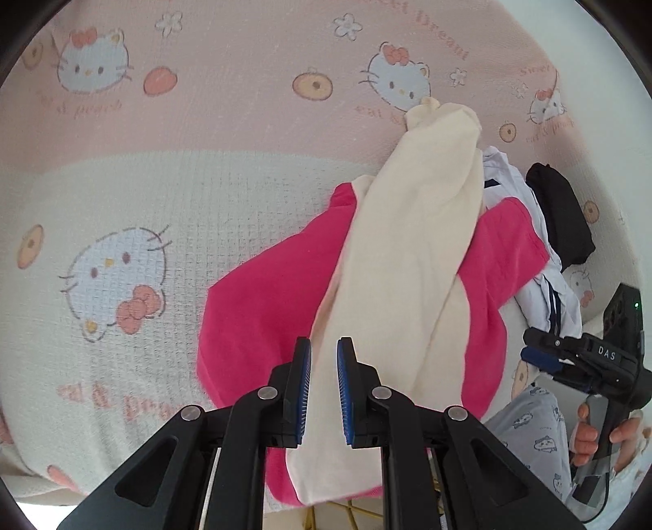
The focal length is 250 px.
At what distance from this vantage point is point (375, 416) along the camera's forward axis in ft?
0.229

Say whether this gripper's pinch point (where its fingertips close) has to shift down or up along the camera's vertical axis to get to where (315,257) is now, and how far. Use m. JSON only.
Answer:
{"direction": "up", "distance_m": 0.049}

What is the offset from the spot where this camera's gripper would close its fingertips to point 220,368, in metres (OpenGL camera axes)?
(-0.069, -0.028, -0.022)

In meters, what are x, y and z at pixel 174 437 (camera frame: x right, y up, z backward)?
(-0.043, -0.047, -0.052)

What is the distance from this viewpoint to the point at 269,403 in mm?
71

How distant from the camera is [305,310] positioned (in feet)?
0.593

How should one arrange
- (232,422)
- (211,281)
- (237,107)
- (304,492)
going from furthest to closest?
(237,107), (211,281), (304,492), (232,422)

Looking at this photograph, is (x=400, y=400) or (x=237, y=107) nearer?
(x=400, y=400)

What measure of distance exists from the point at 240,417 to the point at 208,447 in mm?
17

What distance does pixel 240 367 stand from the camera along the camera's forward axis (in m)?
0.154

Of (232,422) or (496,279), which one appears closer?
(232,422)

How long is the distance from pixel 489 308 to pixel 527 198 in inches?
12.07

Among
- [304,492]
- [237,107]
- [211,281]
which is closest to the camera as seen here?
[304,492]

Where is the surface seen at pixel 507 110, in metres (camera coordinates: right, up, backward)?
(0.466, 0.419, -0.398)

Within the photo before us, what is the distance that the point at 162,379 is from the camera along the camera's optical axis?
15.3 cm

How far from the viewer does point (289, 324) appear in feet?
0.572

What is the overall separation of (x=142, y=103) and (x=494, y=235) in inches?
22.35

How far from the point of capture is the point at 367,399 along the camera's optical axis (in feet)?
0.240

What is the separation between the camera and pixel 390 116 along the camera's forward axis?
1.134 ft

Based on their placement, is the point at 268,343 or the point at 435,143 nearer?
the point at 268,343

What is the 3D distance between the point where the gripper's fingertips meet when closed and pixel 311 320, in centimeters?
4.9

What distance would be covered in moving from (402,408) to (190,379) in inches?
6.34

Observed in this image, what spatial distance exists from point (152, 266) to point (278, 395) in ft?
0.592

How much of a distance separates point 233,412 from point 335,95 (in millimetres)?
400

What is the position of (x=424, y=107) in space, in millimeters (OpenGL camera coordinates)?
(187, 309, -358)

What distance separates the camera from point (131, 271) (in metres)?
0.176

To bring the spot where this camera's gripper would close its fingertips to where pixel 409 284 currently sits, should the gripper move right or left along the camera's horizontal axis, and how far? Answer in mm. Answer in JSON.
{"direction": "right", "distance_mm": 72}
